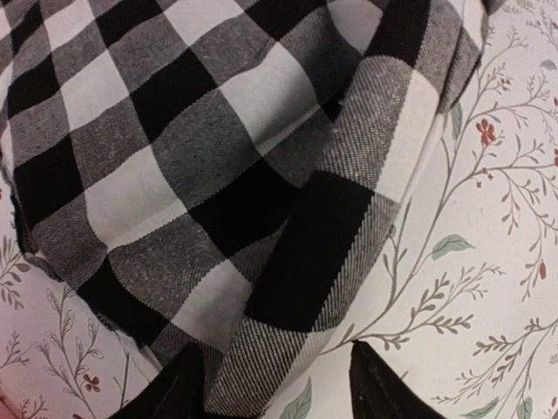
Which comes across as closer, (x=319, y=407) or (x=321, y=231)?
(x=321, y=231)

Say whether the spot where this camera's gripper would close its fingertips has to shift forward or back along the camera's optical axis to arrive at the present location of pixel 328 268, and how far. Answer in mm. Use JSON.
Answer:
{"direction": "back", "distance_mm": 20}

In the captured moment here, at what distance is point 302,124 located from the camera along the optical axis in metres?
0.127

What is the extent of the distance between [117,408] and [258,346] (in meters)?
0.119

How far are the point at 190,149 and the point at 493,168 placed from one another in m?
0.158

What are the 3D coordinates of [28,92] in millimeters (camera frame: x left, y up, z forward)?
(158, 72, 134)

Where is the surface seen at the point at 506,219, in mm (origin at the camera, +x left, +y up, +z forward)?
(-128, -8, 131)

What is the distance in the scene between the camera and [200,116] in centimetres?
12.1

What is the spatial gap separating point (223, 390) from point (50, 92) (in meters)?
0.180

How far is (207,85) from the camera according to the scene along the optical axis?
0.408ft

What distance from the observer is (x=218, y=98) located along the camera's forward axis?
0.398ft

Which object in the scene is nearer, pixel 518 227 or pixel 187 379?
pixel 187 379

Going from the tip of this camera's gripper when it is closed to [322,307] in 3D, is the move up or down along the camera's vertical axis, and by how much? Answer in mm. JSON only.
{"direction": "up", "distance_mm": 25}

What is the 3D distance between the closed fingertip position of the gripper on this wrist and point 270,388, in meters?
0.022

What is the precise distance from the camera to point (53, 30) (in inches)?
5.89

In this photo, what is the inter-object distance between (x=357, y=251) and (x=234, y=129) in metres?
0.074

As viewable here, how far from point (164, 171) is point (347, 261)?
0.084 m

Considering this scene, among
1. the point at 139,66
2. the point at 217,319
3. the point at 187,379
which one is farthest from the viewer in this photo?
the point at 139,66

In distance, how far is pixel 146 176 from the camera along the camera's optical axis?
0.386 ft

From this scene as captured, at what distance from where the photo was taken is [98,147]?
4.81 inches

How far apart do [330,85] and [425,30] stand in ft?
0.193

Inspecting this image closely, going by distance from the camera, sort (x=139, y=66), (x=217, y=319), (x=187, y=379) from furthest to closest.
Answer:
(x=139, y=66) > (x=217, y=319) > (x=187, y=379)

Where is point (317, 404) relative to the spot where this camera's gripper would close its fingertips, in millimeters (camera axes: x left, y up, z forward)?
(-20, -43, 26)

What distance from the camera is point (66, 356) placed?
4.85 inches

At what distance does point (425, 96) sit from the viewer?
0.247 feet

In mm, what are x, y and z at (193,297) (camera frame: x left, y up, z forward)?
(33, -37, 114)
